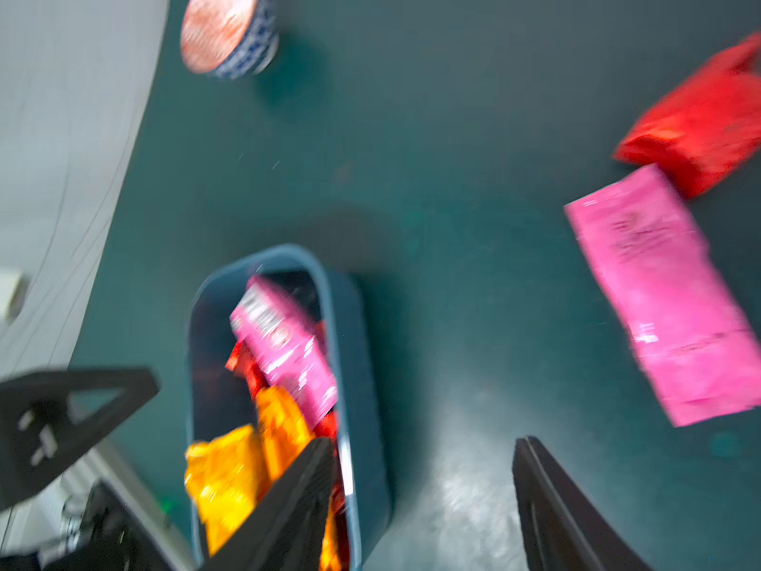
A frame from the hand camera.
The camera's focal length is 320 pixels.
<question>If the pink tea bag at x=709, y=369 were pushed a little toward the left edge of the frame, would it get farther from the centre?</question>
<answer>no</answer>
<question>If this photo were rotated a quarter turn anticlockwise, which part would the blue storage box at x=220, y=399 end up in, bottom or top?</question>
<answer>bottom</answer>
